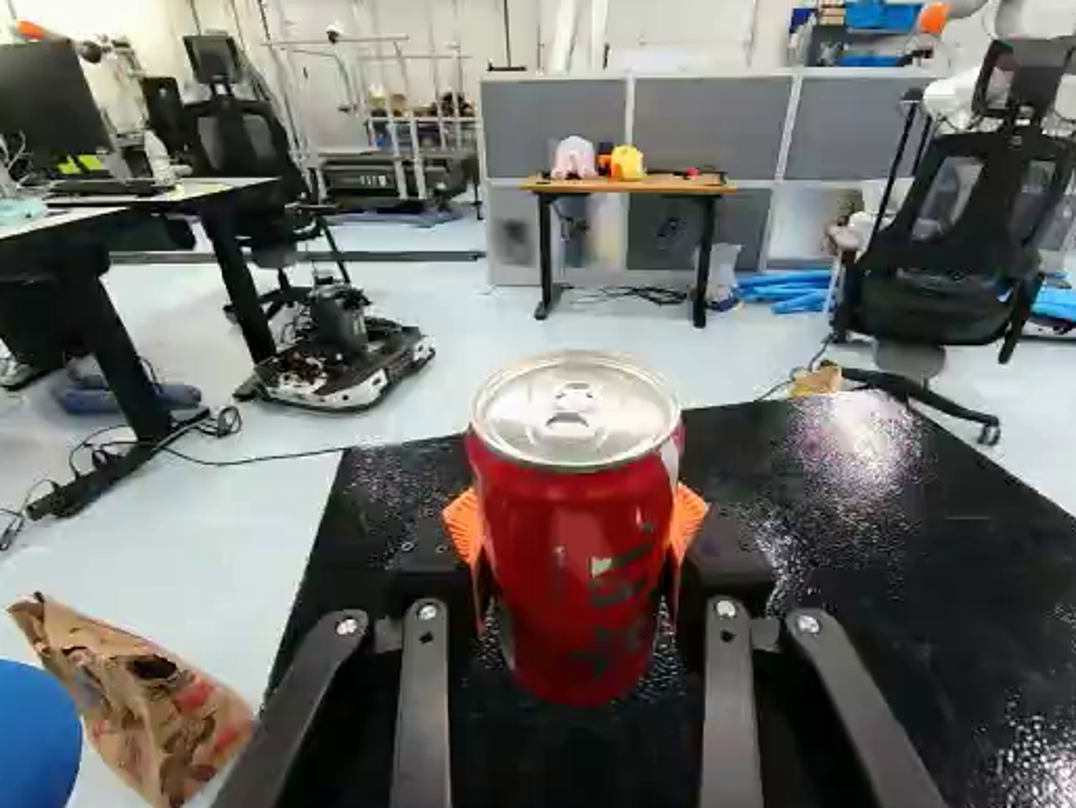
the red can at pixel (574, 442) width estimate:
5 centimeters
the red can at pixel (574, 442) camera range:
12 centimeters
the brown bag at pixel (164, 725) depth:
76 centimeters
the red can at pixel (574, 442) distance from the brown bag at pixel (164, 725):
103 centimeters
